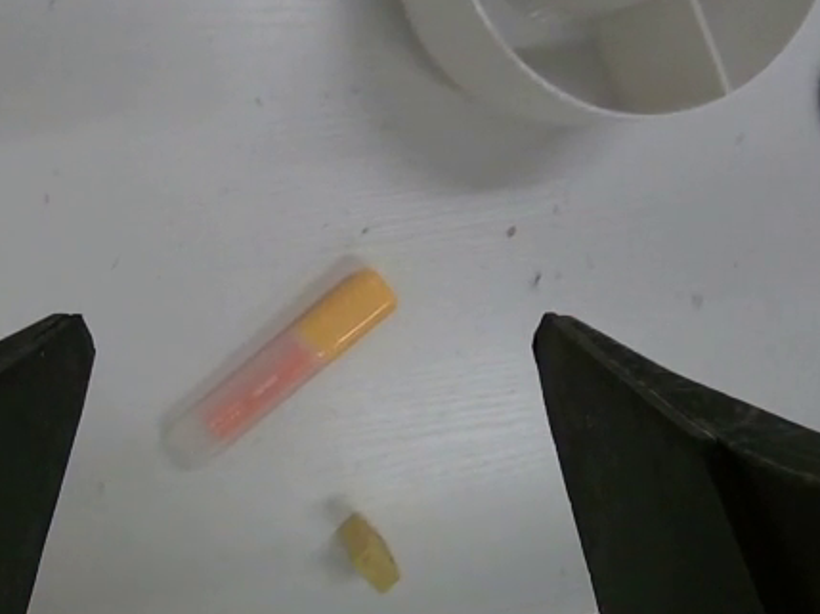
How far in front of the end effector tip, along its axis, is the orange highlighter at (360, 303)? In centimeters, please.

10.5 cm in the pointing direction.

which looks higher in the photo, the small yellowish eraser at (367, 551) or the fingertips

In the photo, the fingertips appear higher than the small yellowish eraser at (367, 551).

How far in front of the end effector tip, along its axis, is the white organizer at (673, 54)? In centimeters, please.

14.7 cm in the pointing direction.

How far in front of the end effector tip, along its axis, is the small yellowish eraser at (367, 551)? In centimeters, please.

2.0 cm in the pointing direction.

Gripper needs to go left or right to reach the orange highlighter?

Right for the orange highlighter.

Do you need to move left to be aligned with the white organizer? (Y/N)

N

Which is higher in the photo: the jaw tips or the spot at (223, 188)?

The spot at (223, 188) is higher in the photo.

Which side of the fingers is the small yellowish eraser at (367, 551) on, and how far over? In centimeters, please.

I'd say 1.7 cm to the right.

